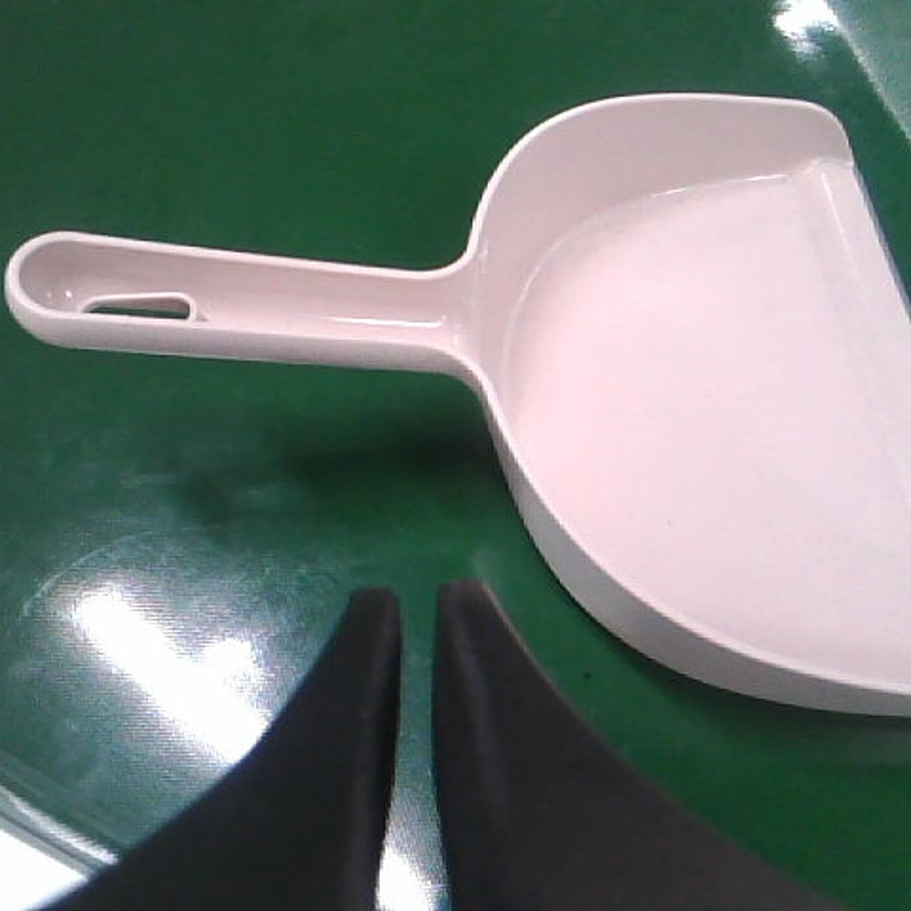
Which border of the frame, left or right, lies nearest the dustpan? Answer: right
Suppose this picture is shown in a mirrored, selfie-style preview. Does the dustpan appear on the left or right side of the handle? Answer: left
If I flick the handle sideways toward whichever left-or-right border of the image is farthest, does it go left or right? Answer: right
